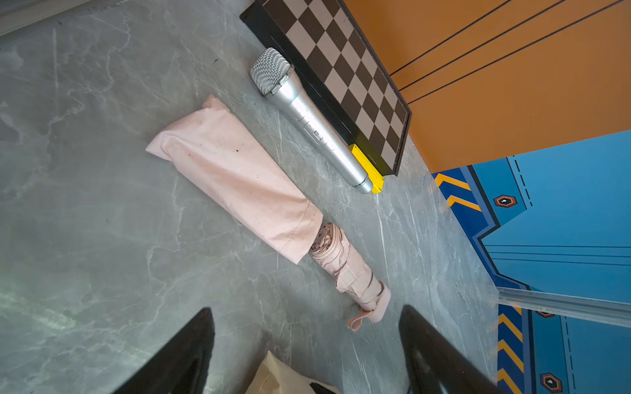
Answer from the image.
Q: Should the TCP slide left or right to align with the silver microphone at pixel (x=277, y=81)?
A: left
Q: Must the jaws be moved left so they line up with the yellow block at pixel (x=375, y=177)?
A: No.
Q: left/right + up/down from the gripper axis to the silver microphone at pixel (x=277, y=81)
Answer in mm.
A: left: 35 / up: 81
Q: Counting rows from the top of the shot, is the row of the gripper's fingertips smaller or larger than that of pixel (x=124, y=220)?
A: Larger.
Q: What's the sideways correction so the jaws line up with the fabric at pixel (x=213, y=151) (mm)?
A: left: 91
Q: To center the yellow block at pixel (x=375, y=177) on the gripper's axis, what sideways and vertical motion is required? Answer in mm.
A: right: 117 / down: 62
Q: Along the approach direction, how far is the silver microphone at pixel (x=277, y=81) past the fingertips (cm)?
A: 21
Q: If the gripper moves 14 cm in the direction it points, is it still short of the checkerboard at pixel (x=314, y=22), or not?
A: Yes.
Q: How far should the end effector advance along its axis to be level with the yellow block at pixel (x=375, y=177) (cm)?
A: 29
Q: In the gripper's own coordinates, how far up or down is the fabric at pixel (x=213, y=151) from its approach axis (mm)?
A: up: 26
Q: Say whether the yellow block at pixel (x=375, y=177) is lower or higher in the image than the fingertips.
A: Higher.
